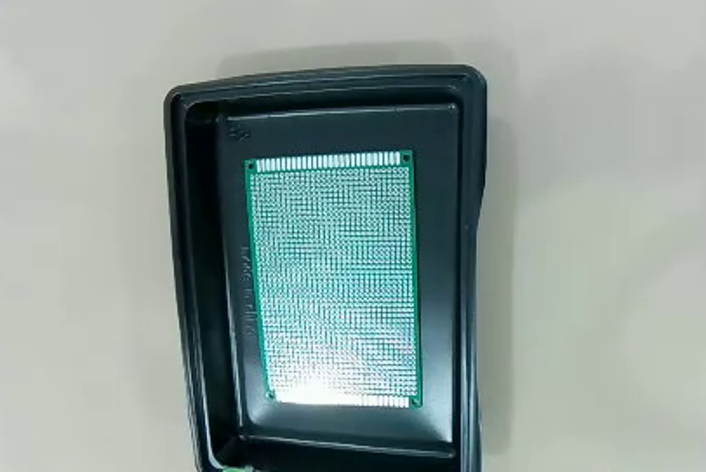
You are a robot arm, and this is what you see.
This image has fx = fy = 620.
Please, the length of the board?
around 12.0 centimeters
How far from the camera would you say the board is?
around 28.8 centimeters
